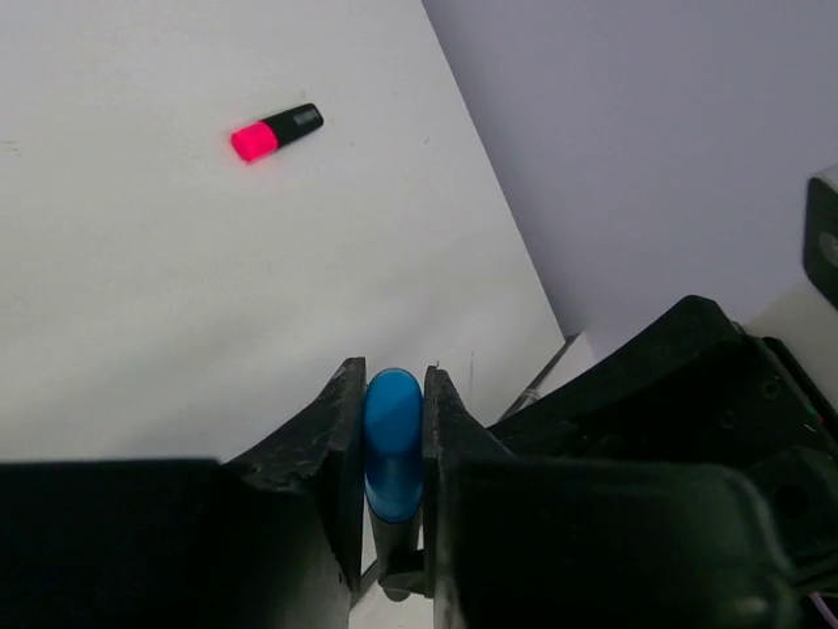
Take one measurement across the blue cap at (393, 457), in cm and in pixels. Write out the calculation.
True size ≈ 3.7 cm
Endpoints: (393, 370), (393, 522)
Size in the image = 522 − 370 = 152 px
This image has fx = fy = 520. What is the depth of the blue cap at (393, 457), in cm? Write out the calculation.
Depth = focal length × true size / size in the image = 520 × 3.7 / 152 = 12.7 cm
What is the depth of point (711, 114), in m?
0.594
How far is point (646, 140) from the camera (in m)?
0.644
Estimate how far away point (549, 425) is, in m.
0.165
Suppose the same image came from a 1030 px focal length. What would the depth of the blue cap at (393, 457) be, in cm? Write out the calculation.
Depth = focal length × true size / size in the image = 1030 × 3.7 / 152 = 25.1 cm
